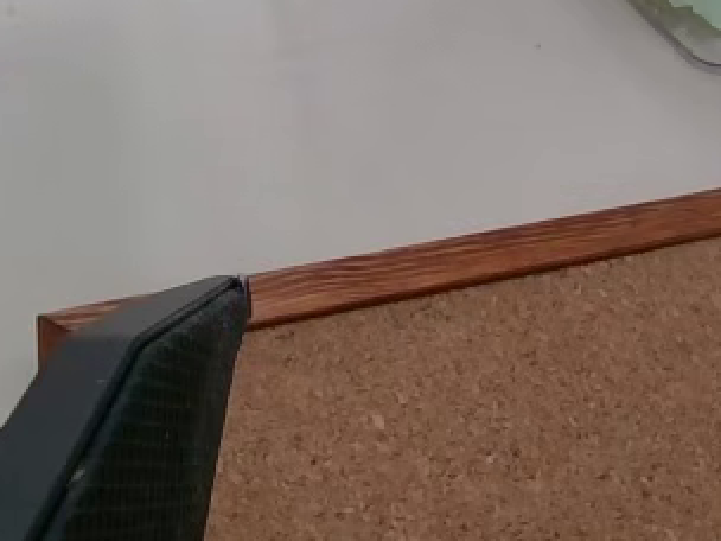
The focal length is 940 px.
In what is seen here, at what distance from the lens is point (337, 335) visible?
25.9cm

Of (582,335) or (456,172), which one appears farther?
(456,172)

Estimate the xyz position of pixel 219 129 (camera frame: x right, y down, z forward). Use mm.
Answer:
(-50, -51, 339)

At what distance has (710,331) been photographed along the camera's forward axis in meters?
0.26

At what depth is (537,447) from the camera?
23.4 centimetres

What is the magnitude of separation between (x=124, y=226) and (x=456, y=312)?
11.3 cm

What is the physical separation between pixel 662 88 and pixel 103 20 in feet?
0.74

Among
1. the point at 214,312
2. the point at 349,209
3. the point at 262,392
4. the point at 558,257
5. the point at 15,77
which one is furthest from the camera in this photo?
the point at 15,77

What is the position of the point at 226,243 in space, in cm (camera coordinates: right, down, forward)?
(-4.1, -0.9, 29.9)

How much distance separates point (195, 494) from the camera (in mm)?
87

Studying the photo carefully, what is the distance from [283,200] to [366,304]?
0.06 m

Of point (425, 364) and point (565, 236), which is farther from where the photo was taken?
point (565, 236)

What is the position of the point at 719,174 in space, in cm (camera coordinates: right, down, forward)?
(12.7, -3.4, 31.8)

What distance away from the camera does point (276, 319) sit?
0.859 ft

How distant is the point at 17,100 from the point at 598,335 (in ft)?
0.74

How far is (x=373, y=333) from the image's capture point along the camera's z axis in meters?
0.26

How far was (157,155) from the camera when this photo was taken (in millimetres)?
329

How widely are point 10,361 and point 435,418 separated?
0.12m

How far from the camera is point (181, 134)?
33.7cm

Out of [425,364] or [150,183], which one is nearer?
[425,364]

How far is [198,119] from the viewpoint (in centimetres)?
34.2

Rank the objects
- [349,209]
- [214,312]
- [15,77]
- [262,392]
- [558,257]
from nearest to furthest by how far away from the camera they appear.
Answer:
1. [214,312]
2. [262,392]
3. [558,257]
4. [349,209]
5. [15,77]

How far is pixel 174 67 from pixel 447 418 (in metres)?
0.19
